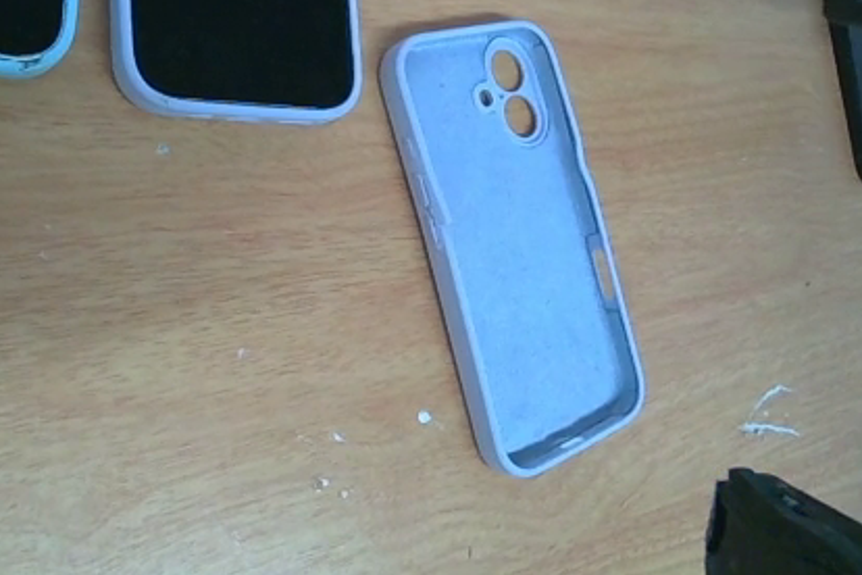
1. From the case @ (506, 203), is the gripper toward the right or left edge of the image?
left
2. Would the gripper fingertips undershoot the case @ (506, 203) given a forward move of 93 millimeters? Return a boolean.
true
